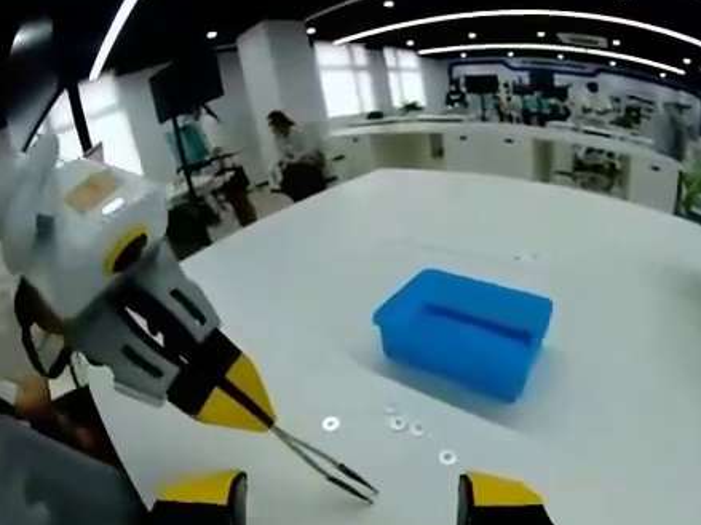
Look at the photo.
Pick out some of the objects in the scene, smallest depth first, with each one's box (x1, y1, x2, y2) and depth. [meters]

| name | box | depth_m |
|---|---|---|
| blue plastic bin | [374, 270, 552, 402] | 0.356 |
| black monitor | [150, 40, 224, 123] | 1.346 |
| black monitor | [530, 69, 554, 93] | 3.484 |
| black monitor | [465, 75, 498, 94] | 3.979 |

